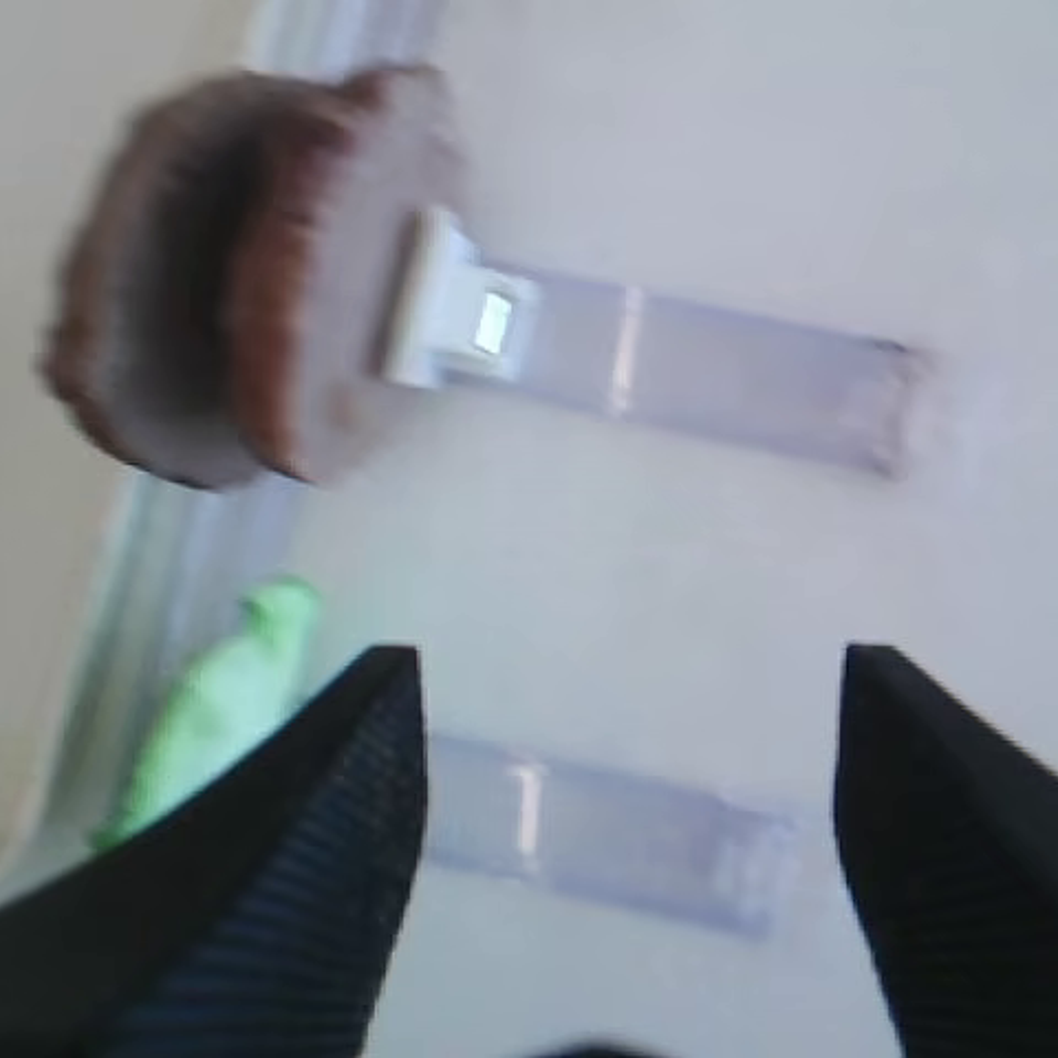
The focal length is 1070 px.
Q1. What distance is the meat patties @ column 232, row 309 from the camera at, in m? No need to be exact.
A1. That's 0.19 meters.

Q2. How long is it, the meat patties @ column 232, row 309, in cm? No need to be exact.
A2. around 8 centimeters

